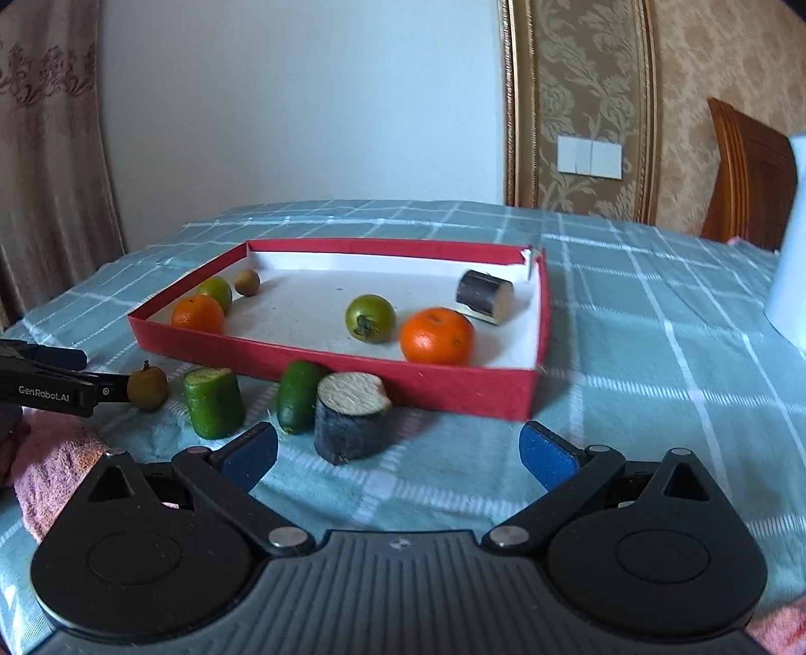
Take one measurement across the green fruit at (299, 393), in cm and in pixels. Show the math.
Actual size ≈ 4.0 cm
Opposite edges: (287, 432), (310, 361)
Size in pixels = √((310 - 287)² + (432 - 361)²) = 75 px
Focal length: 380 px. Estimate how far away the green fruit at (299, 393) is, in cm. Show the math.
Distance from the camera = focal length · actual size / size in pixels = 380 · 4.0 / 75 = 20.3 cm
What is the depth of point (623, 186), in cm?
77.4
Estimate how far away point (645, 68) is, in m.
0.605
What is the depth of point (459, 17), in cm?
67.8
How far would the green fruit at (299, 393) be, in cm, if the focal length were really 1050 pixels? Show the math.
Distance from the camera = focal length · actual size / size in pixels = 1050 · 4.0 / 75 = 56.0 cm
